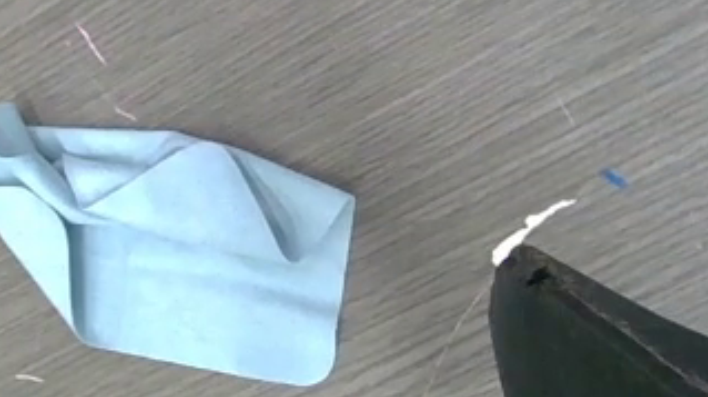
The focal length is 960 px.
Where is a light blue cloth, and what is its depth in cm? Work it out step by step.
Pixel: (176, 240)
Opposite edges: (126, 351), (169, 133)
Apparent size = √((169 - 126)² + (351 - 133)²) = 222 px
Actual size ≈ 7.2 cm
Depth = focal length × actual size / apparent size = 960 × 7.2 / 222 = 31.1 cm
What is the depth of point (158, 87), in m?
0.309
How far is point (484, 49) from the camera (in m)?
0.280
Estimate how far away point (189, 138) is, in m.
0.301
